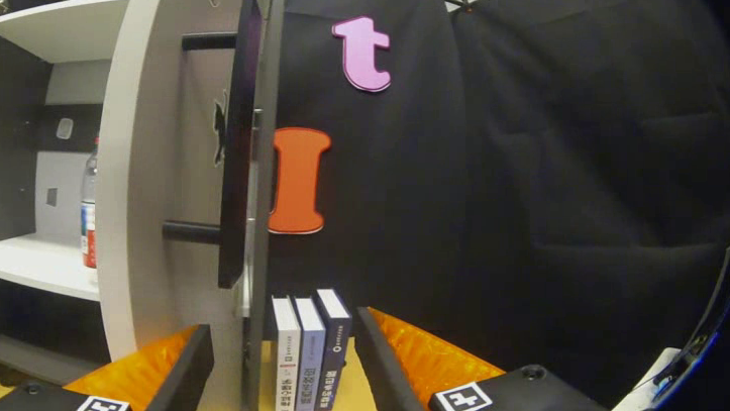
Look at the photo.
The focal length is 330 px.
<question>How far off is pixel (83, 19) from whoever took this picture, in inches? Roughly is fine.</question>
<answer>Around 10 in.</answer>
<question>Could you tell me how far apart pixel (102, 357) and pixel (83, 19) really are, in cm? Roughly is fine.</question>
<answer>Around 64 cm.</answer>
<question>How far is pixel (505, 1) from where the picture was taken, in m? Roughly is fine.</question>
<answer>Around 0.83 m.</answer>
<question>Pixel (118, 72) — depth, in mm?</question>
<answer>Around 81 mm.</answer>
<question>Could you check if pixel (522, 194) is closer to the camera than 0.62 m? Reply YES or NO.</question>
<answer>NO.</answer>
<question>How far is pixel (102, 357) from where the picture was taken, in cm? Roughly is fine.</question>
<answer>Around 35 cm.</answer>
